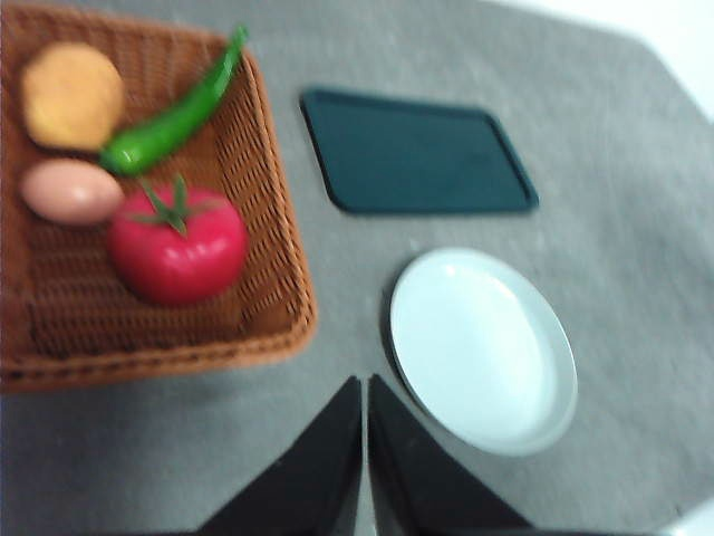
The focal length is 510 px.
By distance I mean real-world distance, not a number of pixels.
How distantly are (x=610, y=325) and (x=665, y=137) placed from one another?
0.48m

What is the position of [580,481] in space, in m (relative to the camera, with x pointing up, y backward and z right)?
(-0.179, -0.428, 0.181)

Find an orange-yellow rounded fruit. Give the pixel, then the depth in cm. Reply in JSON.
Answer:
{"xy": [73, 96], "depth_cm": 33.6}

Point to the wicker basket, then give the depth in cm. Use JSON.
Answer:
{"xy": [275, 223], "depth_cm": 36.0}

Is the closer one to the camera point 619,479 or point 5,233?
point 5,233

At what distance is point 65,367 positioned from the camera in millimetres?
258

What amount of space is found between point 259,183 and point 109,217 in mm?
104

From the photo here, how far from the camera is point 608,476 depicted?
44.3 centimetres

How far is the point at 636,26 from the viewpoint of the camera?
3.368 feet

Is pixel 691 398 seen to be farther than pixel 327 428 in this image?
Yes

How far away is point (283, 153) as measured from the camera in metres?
0.48

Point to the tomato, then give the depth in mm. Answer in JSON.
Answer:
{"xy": [176, 247], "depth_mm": 297}

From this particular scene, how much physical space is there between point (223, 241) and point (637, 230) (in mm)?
570

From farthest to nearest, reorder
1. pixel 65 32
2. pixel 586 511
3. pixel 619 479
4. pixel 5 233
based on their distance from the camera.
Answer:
pixel 619 479
pixel 586 511
pixel 65 32
pixel 5 233

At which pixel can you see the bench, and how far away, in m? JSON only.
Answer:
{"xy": [625, 168], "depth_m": 0.738}

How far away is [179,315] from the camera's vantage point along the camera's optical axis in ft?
1.15

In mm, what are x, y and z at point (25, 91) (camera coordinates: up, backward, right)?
(116, -330, -222)

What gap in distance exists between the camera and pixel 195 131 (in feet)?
1.34

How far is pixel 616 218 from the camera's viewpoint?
661 millimetres

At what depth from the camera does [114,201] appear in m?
0.34

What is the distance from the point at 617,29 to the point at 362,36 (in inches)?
26.61

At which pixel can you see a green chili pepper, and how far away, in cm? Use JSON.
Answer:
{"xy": [180, 116], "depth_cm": 39.3}

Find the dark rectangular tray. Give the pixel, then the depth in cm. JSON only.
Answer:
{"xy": [418, 156], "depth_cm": 55.6}
